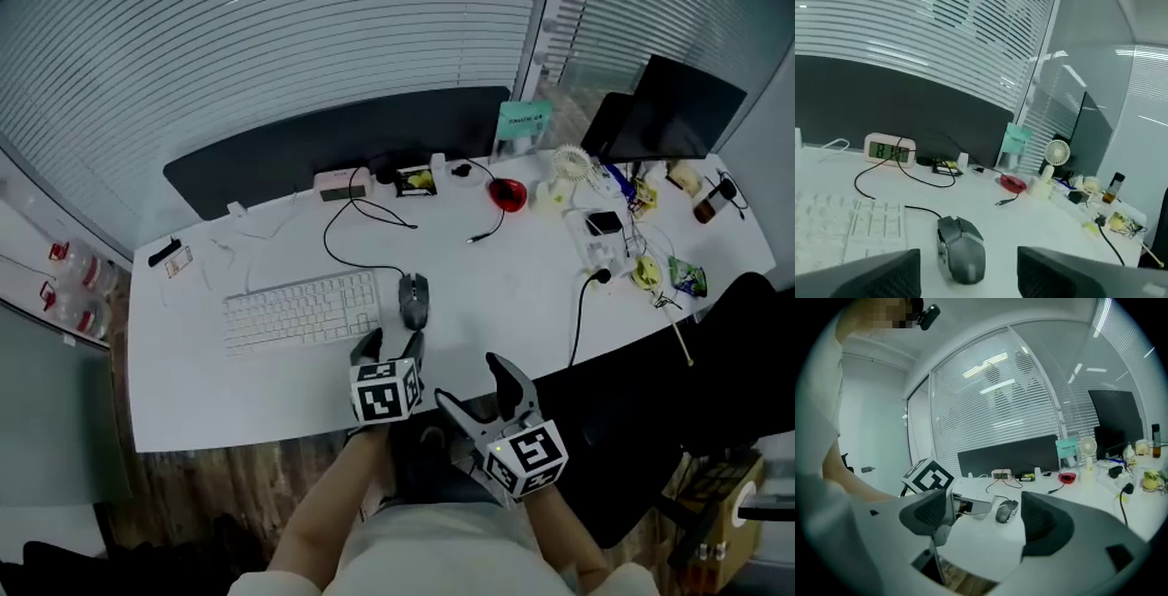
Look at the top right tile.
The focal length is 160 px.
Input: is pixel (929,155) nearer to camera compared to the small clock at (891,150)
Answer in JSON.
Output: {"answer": false}
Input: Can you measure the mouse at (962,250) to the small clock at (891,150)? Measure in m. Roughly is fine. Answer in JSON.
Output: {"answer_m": 0.33}
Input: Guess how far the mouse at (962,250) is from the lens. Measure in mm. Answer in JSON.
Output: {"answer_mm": 162}
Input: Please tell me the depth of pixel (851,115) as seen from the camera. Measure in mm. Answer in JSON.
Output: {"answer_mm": 342}
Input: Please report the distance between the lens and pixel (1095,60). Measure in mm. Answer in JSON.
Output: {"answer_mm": 860}
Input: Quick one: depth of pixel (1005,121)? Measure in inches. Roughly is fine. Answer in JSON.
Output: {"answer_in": 23}
